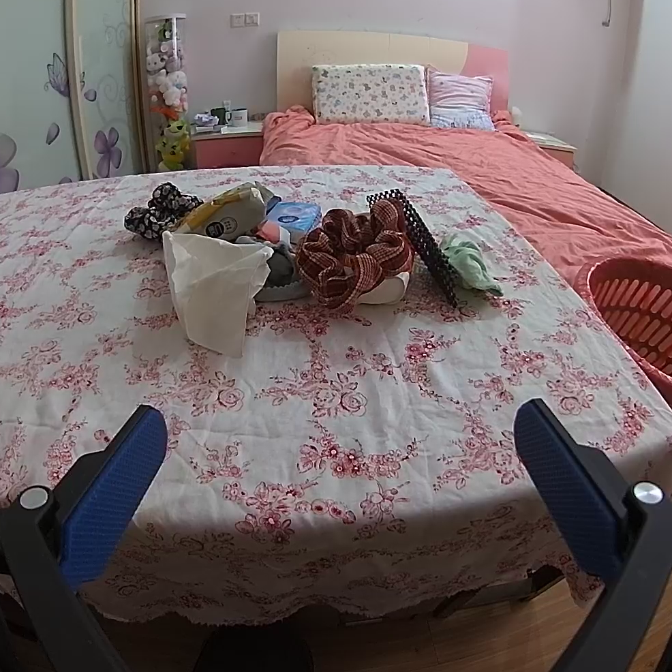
Which way, rightward or leftward in the camera's view, must the black patterned scrunchie at column 168, row 204 be slid to knock into the plaid scrunchie at column 349, row 253?
A) leftward
B) rightward
B
If I tell a helper to swap the black patterned scrunchie at column 168, row 204 with the plaid scrunchie at column 349, row 253, in which direction would they carry the black patterned scrunchie at column 168, row 204 across the image, right or left?
A) left
B) right
B
Suppose the photo fades out column by column, beginning on the right. Is the green cloth at column 463, row 253 gone before the middle of the picture?
A) no
B) yes
B
